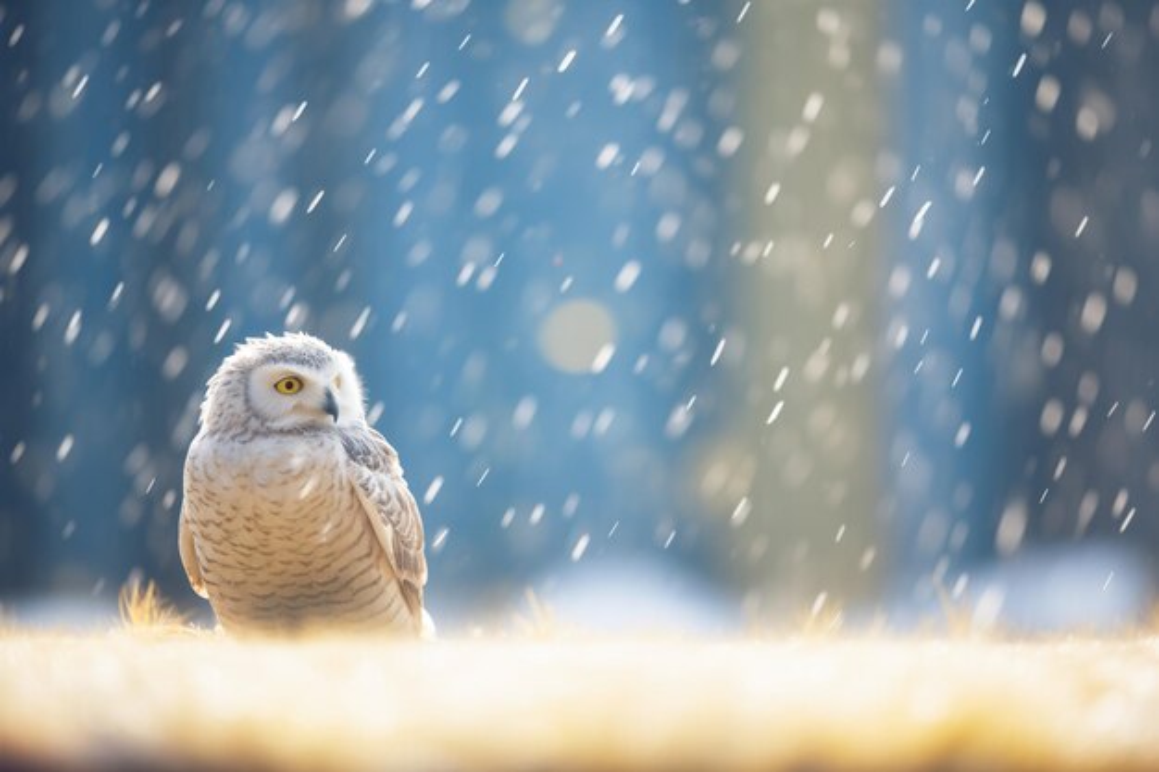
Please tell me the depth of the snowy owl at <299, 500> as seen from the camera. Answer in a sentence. In this image, the depth of the snowy owl at <299, 500> is roughly 1.79 meters.
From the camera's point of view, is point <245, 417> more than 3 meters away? No
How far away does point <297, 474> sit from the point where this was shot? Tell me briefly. Judging by eye, point <297, 474> is 1.78 meters from the camera.
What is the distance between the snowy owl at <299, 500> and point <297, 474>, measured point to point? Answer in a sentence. The straight-line distance between the snowy owl at <299, 500> and point <297, 474> is 0.03 meters.
